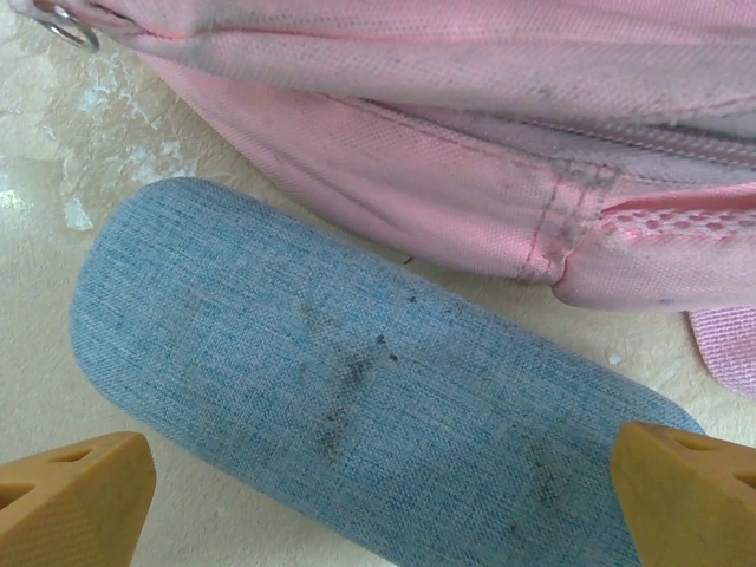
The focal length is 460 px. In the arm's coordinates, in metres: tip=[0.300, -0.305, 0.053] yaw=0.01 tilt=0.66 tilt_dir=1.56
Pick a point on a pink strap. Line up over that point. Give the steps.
Pink strap: at (725, 350)
Going straight down, the gripper lands at: (382, 450)
Error right in the image ~ 0.101 m
Error up in the image ~ 0.024 m
Image right, in the arm's axes = (cos(yaw), sin(yaw)) = (cos(0.01), sin(0.01)) = (1.000, 0.010)
Image up, in the arm's axes = (-sin(yaw), cos(yaw)) = (-0.010, 1.000)
Move = error right * image right + error up * image up = 0.101 * (1.000, 0.010) + 0.024 * (-0.010, 1.000) = (0.101, 0.025) m
Goal = tip + move = (0.300, -0.305) + (0.101, 0.025) = (0.401, -0.280) m
Length of the move = sqrt(0.101**2 + 0.025**2) = 0.104 m
Lined up before moving (within 0.02 m)? 0.104 >= 0.02, so no
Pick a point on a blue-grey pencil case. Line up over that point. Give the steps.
Blue-grey pencil case: at (353, 378)
Going straight down, the gripper lands at: (382, 450)
Error right in the image ~ -0.006 m
Error up in the image ~ 0.015 m
Image right, in the arm's axes = (cos(yaw), sin(yaw)) = (cos(0.01), sin(0.01)) = (1.000, 0.010)
Image up, in the arm's axes = (-sin(yaw), cos(yaw)) = (-0.010, 1.000)
Move = error right * image right + error up * image up = -0.006 * (1.000, 0.010) + 0.015 * (-0.010, 1.000) = (-0.006, 0.015) m
Goal = tip + move = (0.300, -0.305) + (-0.006, 0.015) = (0.294, -0.290) m
Length of the move = sqrt((-0.006)**2 + 0.015**2) = 0.016 m
Lined up before moving (within 0.02 m)? 0.016 < 0.02, so yes
